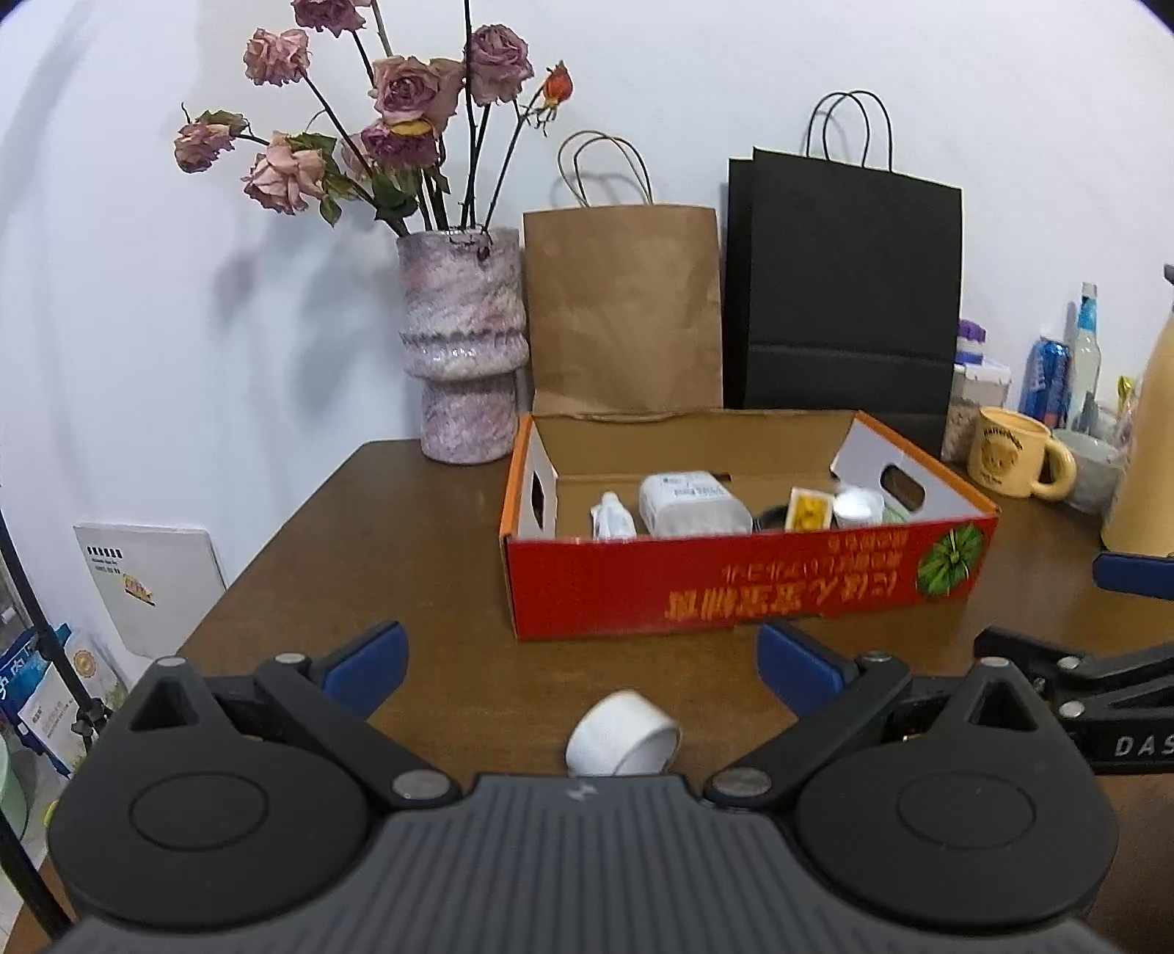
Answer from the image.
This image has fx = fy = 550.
Question: Which has more distance from the camera: the cardboard box @ (572, 584) or the mottled purple vase @ (467, 346)?
[A] the mottled purple vase [B] the cardboard box
Answer: [A]

Question: Is it the brown paper bag @ (621, 282) or the small white bottle @ (613, 521) that's farther from the camera?
[A] the brown paper bag [B] the small white bottle
Answer: [A]

Question: The cardboard box @ (572, 584) and the brown paper bag @ (621, 282): distance?
[A] 10.0 inches [B] 14.2 inches
Answer: [B]

Question: In the actual world, the mottled purple vase @ (467, 346) is how far from the black paper bag @ (845, 293)?
[A] 23.2 inches [B] 35.7 inches [C] 15.0 inches
Answer: [C]

Question: In this picture, how far from the camera is the black paper bag @ (845, 293)?
[A] 72.3 inches [B] 19.0 inches [C] 9.8 inches [D] 37.1 inches
Answer: [B]

